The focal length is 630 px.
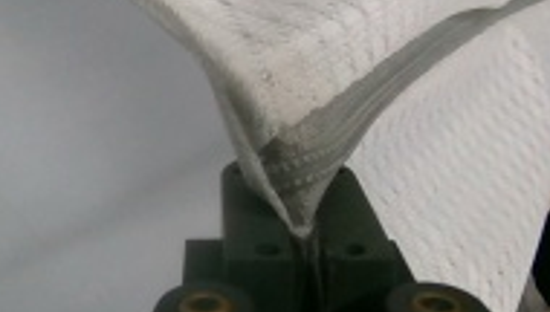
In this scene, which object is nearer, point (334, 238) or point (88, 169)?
point (334, 238)

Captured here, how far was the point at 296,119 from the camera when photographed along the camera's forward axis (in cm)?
12.0

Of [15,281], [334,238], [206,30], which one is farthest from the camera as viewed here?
[15,281]

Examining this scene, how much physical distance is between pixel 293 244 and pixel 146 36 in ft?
0.47

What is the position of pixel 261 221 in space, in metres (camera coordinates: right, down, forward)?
(-0.002, 0.010, 0.093)

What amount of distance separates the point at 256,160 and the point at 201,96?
4.92 inches

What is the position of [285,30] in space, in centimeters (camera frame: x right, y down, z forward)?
(0.2, -2.6, 12.9)

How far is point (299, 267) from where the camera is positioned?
8.8cm

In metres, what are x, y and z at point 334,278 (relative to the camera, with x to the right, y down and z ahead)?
(0.007, 0.016, 0.080)

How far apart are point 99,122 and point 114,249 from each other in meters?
0.04

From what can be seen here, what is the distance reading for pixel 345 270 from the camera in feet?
0.27

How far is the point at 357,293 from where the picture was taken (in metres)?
0.08

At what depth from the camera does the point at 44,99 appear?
0.611 ft

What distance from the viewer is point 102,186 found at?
0.644 ft

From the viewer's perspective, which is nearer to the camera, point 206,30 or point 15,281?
point 206,30

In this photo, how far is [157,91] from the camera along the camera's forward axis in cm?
21.4

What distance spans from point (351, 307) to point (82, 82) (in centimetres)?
14.1

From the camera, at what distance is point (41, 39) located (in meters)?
0.19

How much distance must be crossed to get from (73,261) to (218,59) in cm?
10.5

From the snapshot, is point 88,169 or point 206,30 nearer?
point 206,30

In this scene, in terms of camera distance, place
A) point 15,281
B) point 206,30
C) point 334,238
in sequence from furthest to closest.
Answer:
1. point 15,281
2. point 206,30
3. point 334,238

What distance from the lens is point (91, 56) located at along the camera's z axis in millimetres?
198
